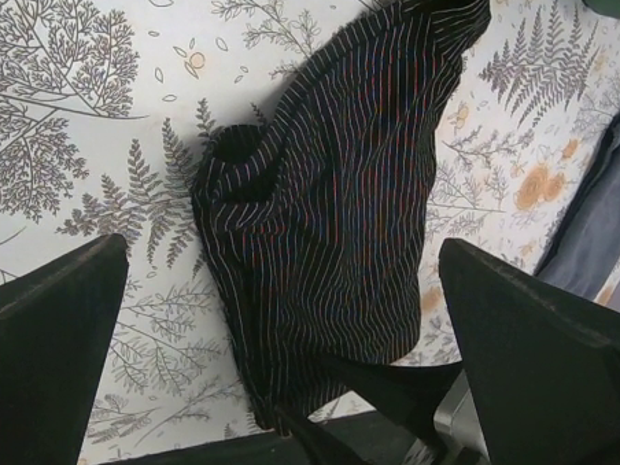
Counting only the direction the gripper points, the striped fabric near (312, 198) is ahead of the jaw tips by 10.1 centimetres.
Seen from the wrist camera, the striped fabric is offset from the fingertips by 1.5 centimetres to the right.
